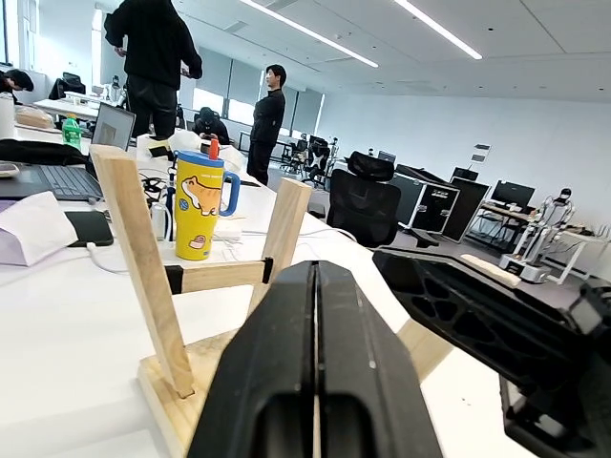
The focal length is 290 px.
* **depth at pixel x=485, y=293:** 11.2 cm
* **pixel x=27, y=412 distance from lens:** 25.8 cm
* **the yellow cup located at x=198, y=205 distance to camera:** 55.6 cm
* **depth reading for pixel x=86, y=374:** 31.0 cm
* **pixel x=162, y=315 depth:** 23.5 cm
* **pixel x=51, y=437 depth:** 24.5 cm
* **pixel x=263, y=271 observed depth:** 31.0 cm
